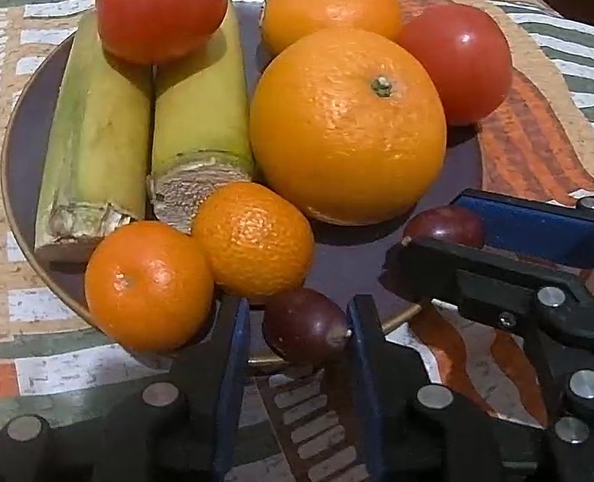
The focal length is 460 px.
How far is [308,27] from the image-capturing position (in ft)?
0.543

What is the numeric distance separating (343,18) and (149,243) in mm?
117

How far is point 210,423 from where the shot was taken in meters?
0.077

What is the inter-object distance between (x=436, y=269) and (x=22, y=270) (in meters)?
0.133

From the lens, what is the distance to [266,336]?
12.2 cm

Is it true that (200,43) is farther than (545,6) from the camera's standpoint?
No

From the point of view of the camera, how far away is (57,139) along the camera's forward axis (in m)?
0.126

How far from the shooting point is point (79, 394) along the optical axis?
125 mm

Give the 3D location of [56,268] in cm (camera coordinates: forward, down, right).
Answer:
(12.8, 1.0, -7.4)

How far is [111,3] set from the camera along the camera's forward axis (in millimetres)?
120

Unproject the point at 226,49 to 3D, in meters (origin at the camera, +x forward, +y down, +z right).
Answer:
(0.164, -0.073, -0.028)

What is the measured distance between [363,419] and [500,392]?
0.079 m

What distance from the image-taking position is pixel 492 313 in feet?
0.346

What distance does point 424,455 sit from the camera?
0.070 metres

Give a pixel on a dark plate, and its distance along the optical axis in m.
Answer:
(359, 269), 0.153 m

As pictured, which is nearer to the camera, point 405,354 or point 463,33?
point 405,354

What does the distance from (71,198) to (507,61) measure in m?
0.161

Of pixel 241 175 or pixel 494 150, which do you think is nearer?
pixel 241 175
